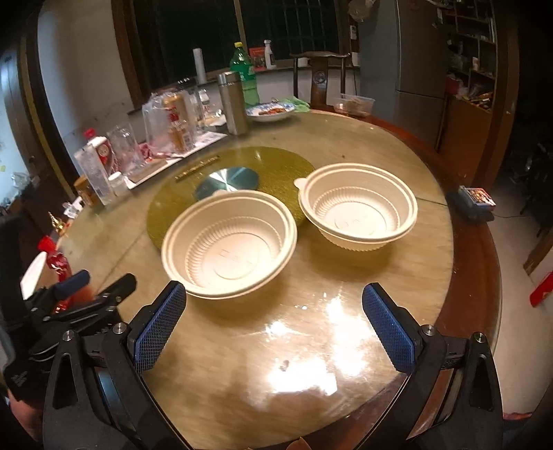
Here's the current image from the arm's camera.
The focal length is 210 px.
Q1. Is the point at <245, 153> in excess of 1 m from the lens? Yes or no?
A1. No

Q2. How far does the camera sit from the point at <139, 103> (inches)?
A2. It's roughly 46.8 in from the lens.

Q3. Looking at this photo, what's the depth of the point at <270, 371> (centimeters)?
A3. Roughly 18.3 cm from the viewpoint.

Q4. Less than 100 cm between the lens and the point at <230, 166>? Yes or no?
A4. Yes

